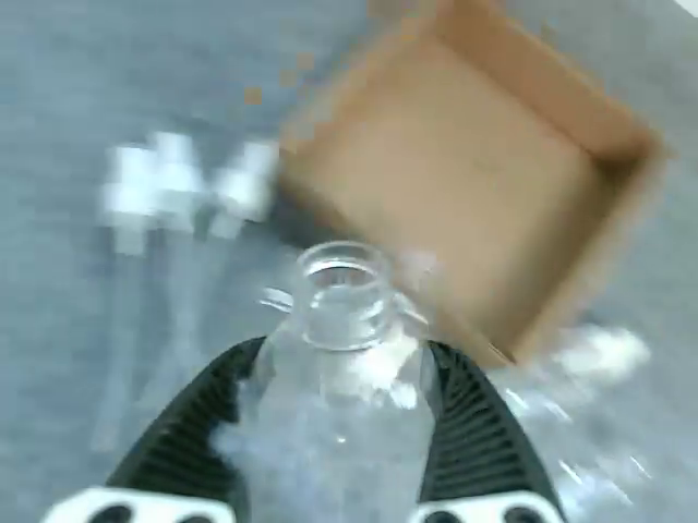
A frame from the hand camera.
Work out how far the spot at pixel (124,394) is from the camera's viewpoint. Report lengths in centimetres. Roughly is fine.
23

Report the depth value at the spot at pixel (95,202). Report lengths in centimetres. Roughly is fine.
25

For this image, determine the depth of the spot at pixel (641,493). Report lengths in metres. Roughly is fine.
0.25

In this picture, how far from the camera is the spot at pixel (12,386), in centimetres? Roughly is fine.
22

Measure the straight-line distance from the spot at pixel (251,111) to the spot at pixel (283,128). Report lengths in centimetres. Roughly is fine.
2

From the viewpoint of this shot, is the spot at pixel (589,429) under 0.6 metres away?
Yes

